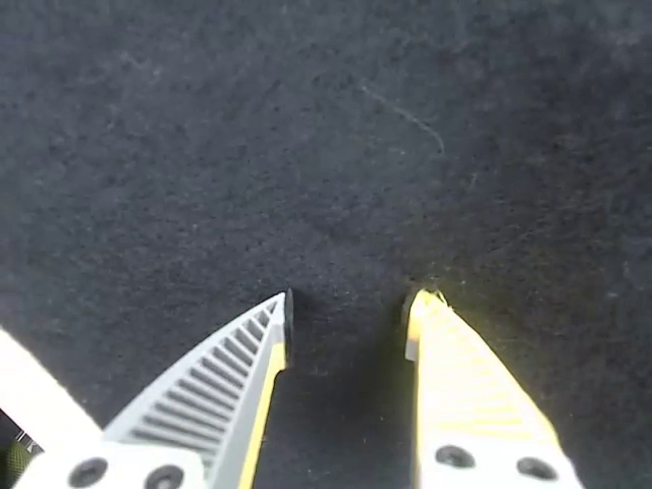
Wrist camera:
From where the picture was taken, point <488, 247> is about 0.14 m away.
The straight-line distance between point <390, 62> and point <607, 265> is 0.09 m.
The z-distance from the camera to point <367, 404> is 0.16 m.
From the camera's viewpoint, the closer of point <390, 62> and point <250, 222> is point <390, 62>.
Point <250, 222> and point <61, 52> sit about 0.07 m from each other.
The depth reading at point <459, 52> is 0.12 m.
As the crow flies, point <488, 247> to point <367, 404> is 0.07 m.
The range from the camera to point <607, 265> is 0.14 m.
